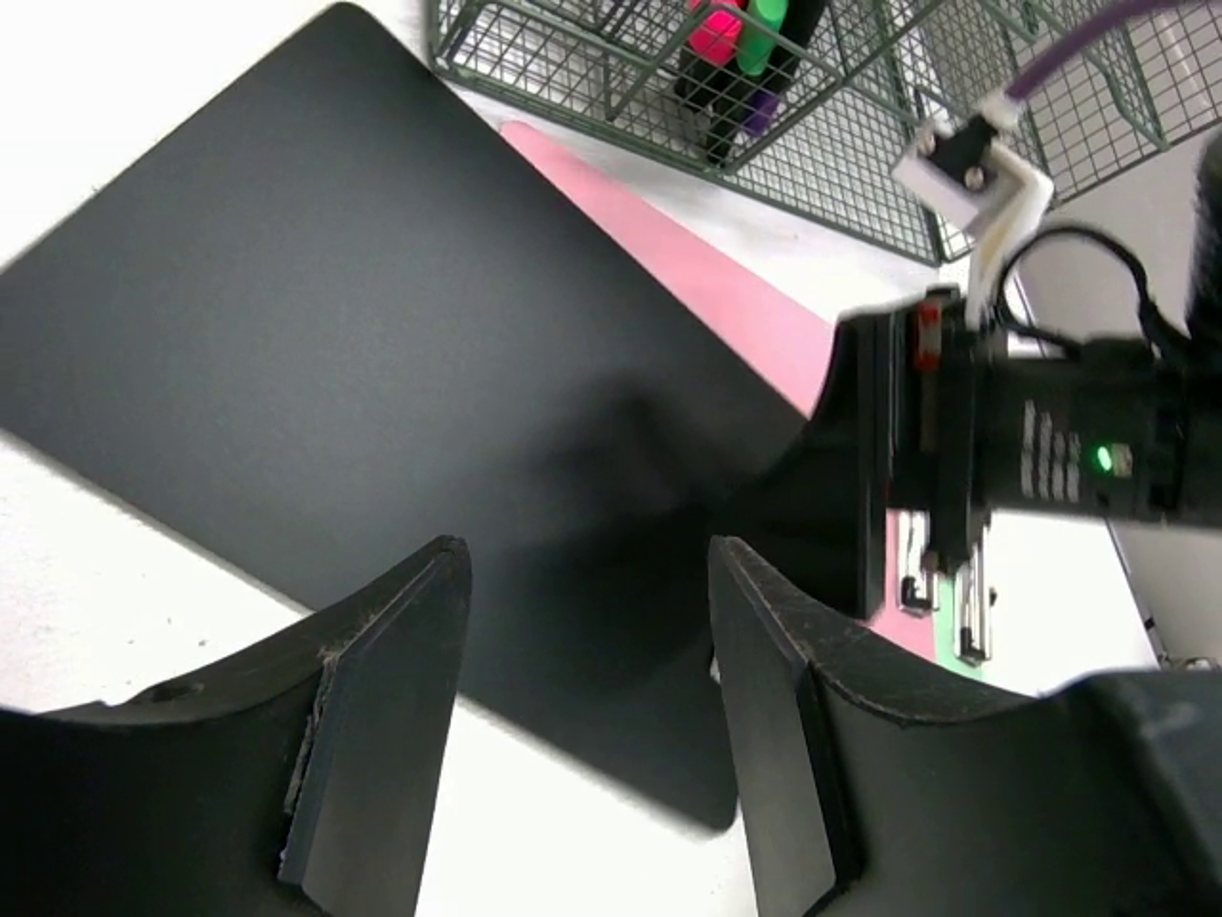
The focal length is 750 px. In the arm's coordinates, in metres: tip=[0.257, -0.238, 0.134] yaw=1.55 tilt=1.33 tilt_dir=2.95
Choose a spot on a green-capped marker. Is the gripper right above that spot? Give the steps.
Green-capped marker: at (757, 42)
Where the gripper would land: (384, 641)
Offset right in the image ≈ 0.108 m
Offset up in the image ≈ 0.258 m
Image right, in the arm's axes = (cos(yaw), sin(yaw)) = (cos(1.55), sin(1.55)) = (0.021, 1.000)
Image up, in the arm's axes = (-sin(yaw), cos(yaw)) = (-1.000, 0.021)
Move = offset right * image right + offset up * image up = 0.108 * (0.021, 1.000) + 0.258 * (-1.000, 0.021) = (-0.256, 0.113) m
Target = tip + move = (0.257, -0.238) + (-0.256, 0.113) = (0.001, -0.125) m
Length of the move = sqrt((-0.256)^2 + 0.113^2) = 0.280 m
Lined up (within 0.02 m)? 0.280 >= 0.02, so no
